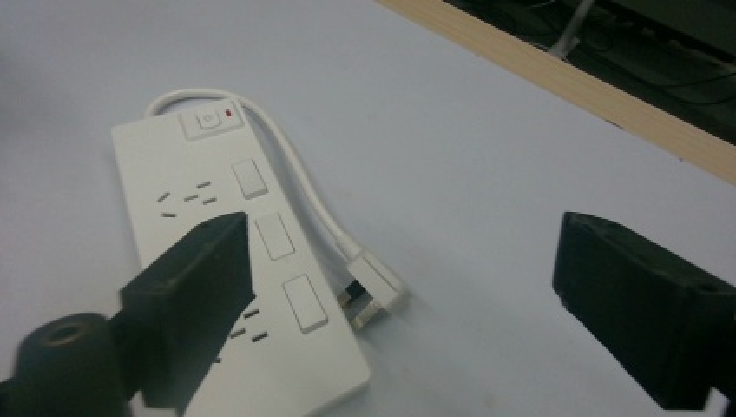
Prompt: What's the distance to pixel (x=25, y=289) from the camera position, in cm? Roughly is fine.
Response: 21 centimetres.

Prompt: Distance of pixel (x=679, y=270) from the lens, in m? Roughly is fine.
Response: 0.07 metres.

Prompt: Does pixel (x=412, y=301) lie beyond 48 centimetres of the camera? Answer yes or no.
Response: No.

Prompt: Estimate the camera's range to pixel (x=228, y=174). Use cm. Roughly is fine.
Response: 23 centimetres.

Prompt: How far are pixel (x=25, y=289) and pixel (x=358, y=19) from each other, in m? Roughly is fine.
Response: 0.35 metres.

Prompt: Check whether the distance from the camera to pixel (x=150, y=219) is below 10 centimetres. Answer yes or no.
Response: No.

